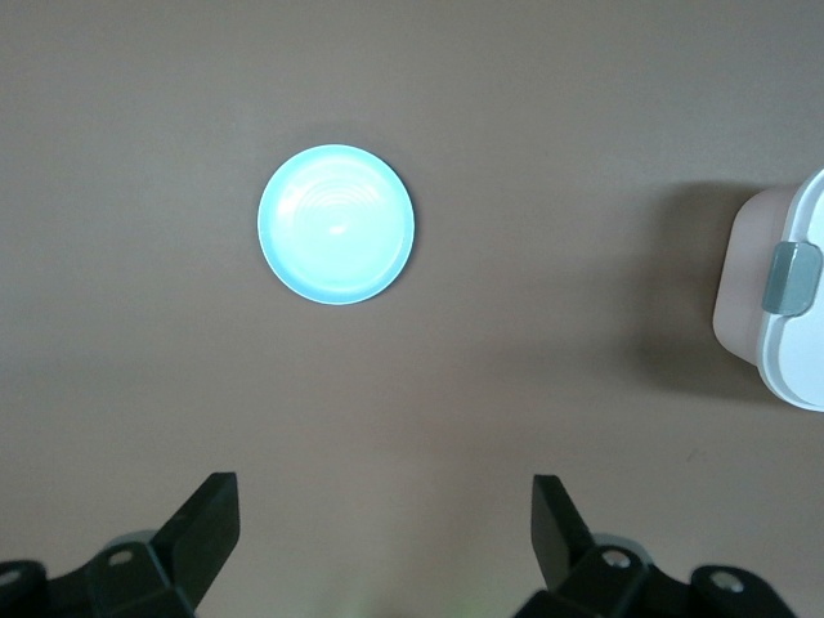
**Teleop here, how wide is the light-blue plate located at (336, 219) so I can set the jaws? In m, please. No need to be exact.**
I'd estimate 0.18 meters.

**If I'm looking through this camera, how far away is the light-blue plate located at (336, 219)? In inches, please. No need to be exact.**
The light-blue plate located at (336, 219) sits about 23 inches away.

